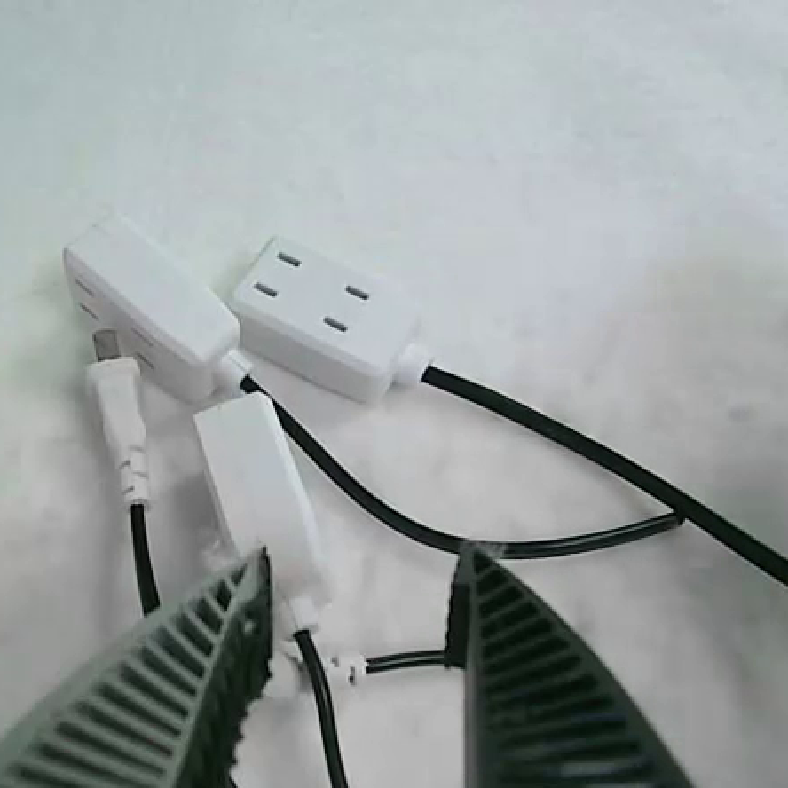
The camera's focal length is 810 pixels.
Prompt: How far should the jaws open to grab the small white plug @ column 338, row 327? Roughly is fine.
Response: 3 cm

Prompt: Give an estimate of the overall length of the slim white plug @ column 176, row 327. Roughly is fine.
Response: 5 cm

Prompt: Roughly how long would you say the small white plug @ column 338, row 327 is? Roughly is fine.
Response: 5 cm

